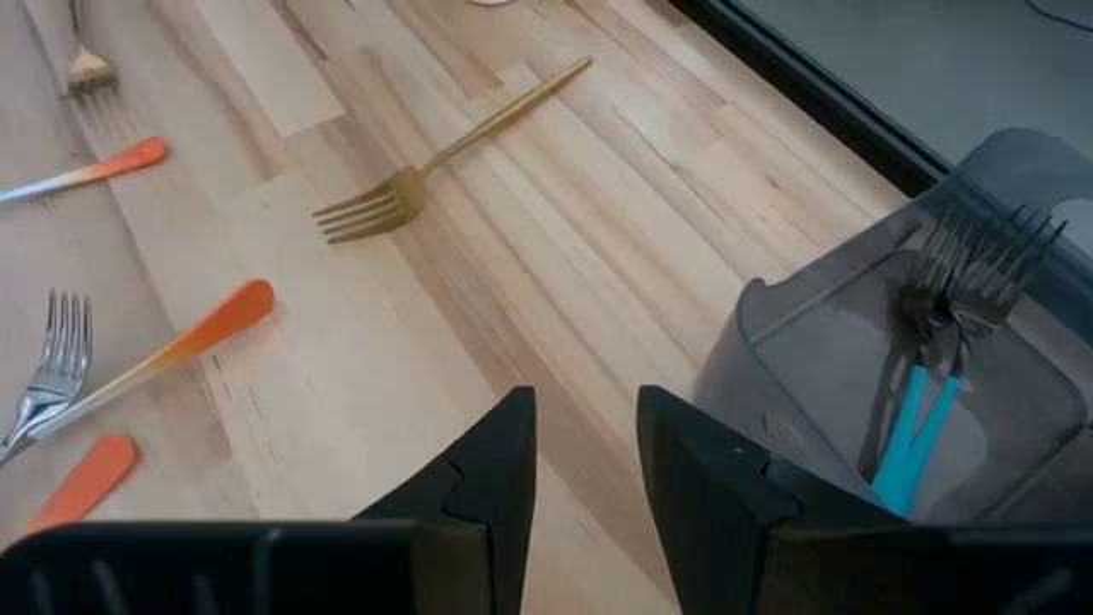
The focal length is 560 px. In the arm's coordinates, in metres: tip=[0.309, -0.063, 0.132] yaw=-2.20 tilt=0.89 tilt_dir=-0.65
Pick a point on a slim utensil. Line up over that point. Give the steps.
Slim utensil: pixel (108, 462)
Where the gripper would land: (555, 526)
Gap right in the picture: about -0.191 m
Gap up in the picture: about 0.022 m
Picture right, in the arm's axes = (cos(yaw), sin(yaw)) = (cos(-2.20), sin(-2.20)) = (-0.589, -0.808)
Picture up, in the arm's axes = (-sin(yaw), cos(yaw)) = (0.808, -0.589)
Move = gap right * picture right + gap up * picture up = -0.191 * (-0.589, -0.808) + 0.022 * (0.808, -0.589) = (0.130, 0.141) m
Target = tip + move = (0.309, -0.063) + (0.130, 0.141) = (0.439, 0.078) m
Distance to move = sqrt(0.130^2 + 0.141^2) = 0.192 m
Lined up before moving (within 0.02 m)? 0.192 >= 0.02, so no
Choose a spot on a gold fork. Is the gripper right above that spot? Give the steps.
Gold fork: pixel (385, 207)
Where the gripper would land: (555, 526)
Gap right in the picture: about -0.091 m
Gap up in the picture: about 0.158 m
Picture right, in the arm's axes = (cos(yaw), sin(yaw)) = (cos(-2.20), sin(-2.20)) = (-0.589, -0.808)
Picture up, in the arm's axes = (-sin(yaw), cos(yaw)) = (0.808, -0.589)
Move = gap right * picture right + gap up * picture up = -0.091 * (-0.589, -0.808) + 0.158 * (0.808, -0.589) = (0.181, -0.020) m
Target = tip + move = (0.309, -0.063) + (0.181, -0.020) = (0.490, -0.083) m
Distance to move = sqrt(0.181^2 + (-0.020)^2) = 0.182 m
Lined up (within 0.02 m)? 0.182 >= 0.02, so no
